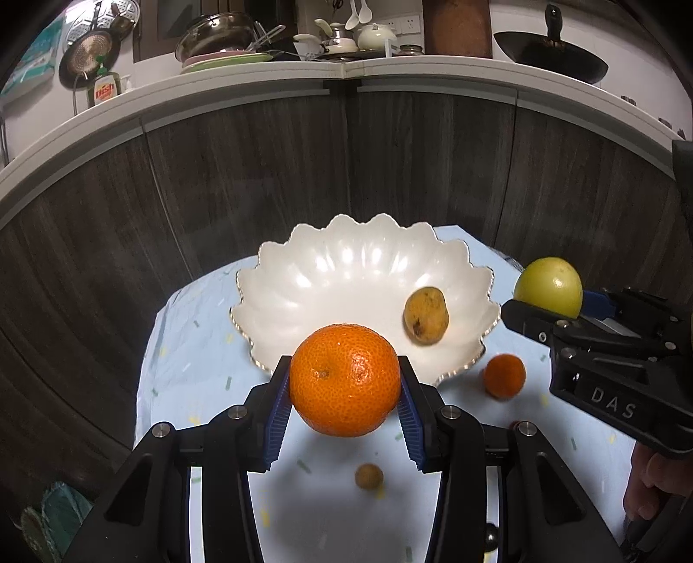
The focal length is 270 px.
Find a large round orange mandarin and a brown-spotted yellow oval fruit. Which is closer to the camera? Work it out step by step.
Large round orange mandarin: pixel (344, 379), depth ~ 8.7 cm
Brown-spotted yellow oval fruit: pixel (425, 316), depth ~ 25.9 cm
Compare the depths: 8.7 < 25.9
Closer: large round orange mandarin
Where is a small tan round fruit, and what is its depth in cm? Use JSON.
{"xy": [368, 477], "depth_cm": 16.8}
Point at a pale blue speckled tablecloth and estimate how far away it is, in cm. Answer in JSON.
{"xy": [186, 364], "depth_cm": 26.8}
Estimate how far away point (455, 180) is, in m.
0.452
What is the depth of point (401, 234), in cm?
36.4
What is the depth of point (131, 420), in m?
0.405
